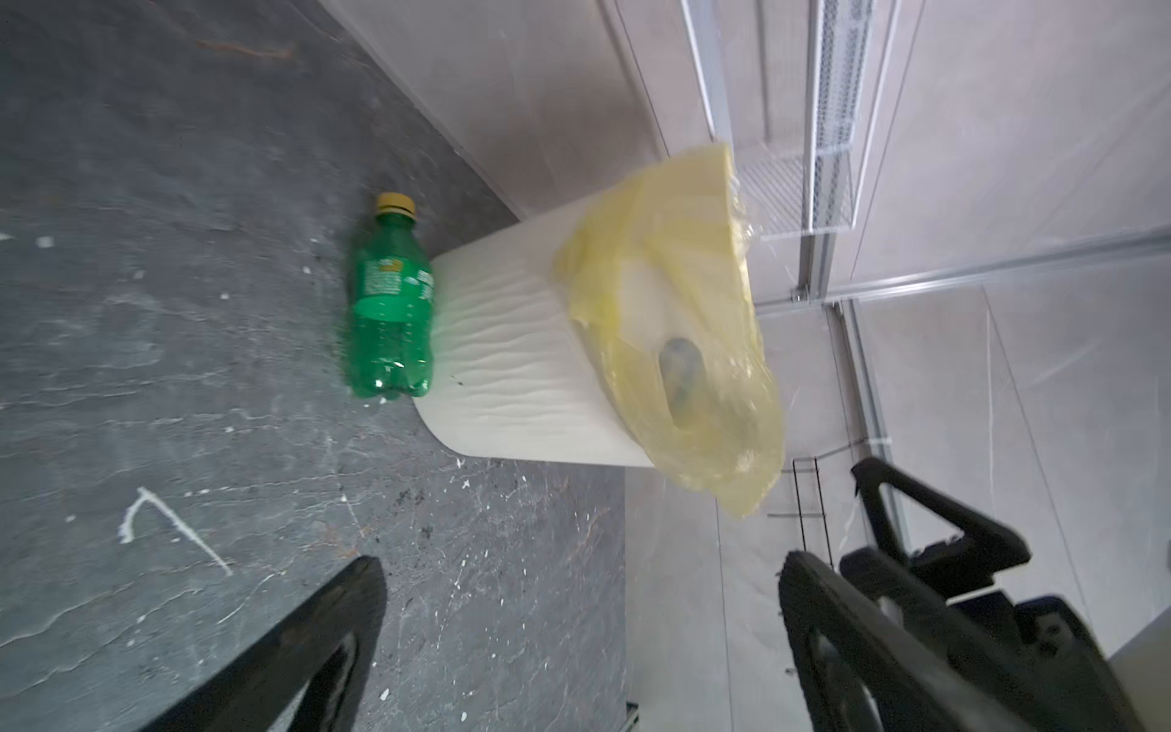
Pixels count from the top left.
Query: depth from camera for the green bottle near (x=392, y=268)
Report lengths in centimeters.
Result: Somewhere near 32.0 centimeters.
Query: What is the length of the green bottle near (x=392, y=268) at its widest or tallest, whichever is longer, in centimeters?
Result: Approximately 16.6 centimeters.
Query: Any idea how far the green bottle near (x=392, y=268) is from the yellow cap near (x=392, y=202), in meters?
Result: Best guess: 0.066 meters.
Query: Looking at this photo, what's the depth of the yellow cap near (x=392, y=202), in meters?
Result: 0.350 meters, roughly.
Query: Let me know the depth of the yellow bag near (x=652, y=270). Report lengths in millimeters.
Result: Approximately 264 millimeters.
